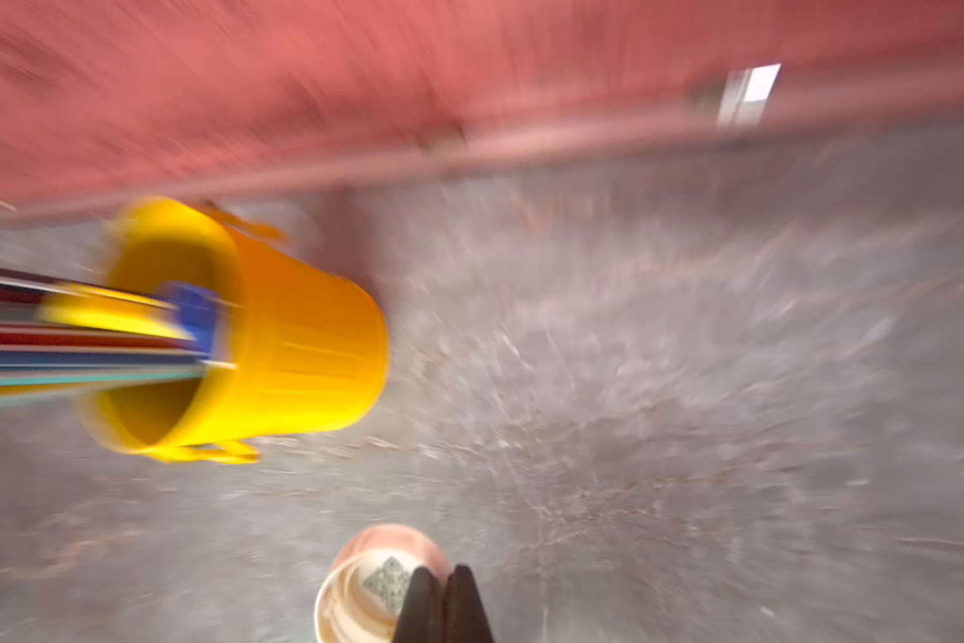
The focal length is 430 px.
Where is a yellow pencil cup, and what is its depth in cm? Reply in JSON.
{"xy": [300, 373], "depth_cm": 20.5}
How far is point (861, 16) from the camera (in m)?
0.182
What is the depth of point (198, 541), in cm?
31.2
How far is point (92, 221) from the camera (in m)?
0.415
